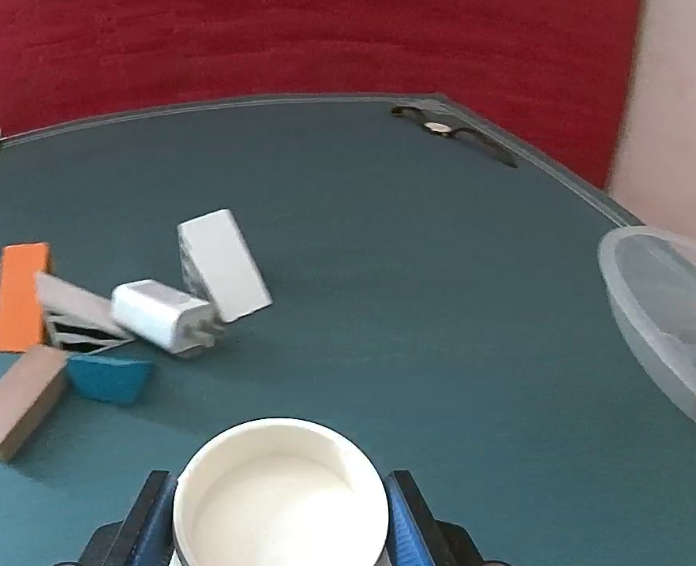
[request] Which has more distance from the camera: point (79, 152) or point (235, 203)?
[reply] Point (79, 152).
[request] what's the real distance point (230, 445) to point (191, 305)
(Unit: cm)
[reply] 11.8 centimeters.
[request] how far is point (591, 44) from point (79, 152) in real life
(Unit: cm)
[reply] 89.1 centimeters.
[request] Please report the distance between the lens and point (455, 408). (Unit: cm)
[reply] 21.7 centimeters.
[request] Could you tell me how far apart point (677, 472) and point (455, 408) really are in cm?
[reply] 12.9 centimeters.
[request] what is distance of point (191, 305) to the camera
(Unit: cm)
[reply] 21.8 centimeters.
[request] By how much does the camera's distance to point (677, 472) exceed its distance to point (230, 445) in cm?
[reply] 8.3 centimeters.
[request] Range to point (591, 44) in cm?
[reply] 78.5 centimeters.
